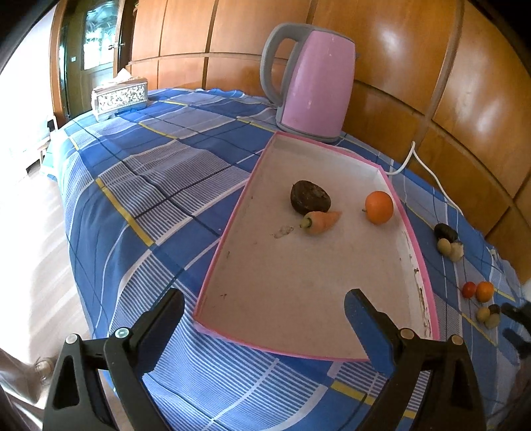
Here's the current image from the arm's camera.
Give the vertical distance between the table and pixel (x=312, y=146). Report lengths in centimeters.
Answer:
It's 2.1 centimeters up.
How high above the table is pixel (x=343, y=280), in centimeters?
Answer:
It's 0.0 centimeters up.
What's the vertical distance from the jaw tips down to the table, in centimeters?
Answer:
I'd estimate 2.0 centimeters.
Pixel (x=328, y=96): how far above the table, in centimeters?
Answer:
It's 10.1 centimeters up.
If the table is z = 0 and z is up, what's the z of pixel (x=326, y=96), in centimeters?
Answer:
Its height is 10.0 centimeters.
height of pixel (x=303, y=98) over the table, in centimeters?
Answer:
It's 8.2 centimeters up.
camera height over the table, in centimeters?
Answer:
The camera is at 13.9 centimeters.
